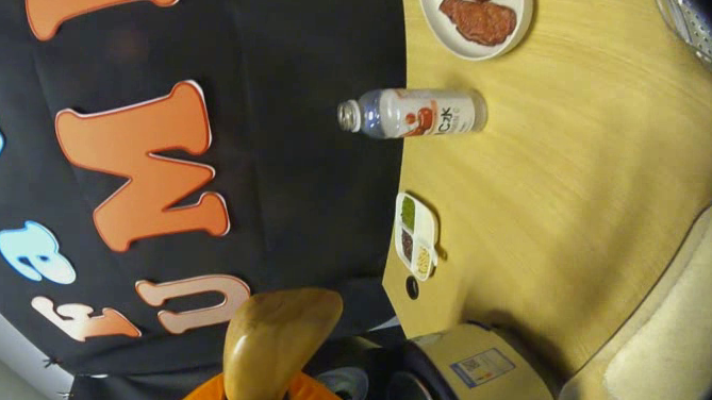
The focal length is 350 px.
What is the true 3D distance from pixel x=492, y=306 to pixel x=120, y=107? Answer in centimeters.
73.6

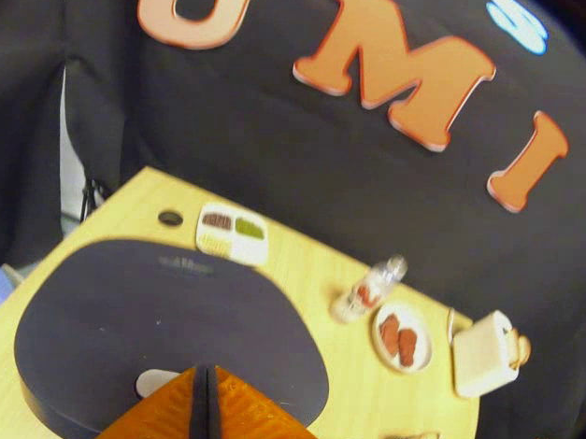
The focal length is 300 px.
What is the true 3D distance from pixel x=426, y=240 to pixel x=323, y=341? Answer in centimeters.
37.3

